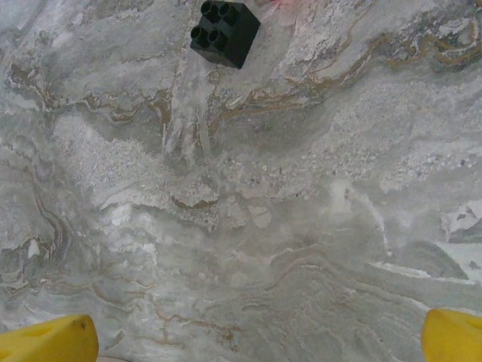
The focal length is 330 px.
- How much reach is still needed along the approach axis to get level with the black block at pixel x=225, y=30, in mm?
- 153 mm
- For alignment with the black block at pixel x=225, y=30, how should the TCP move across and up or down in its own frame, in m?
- left 0.019 m and up 0.082 m
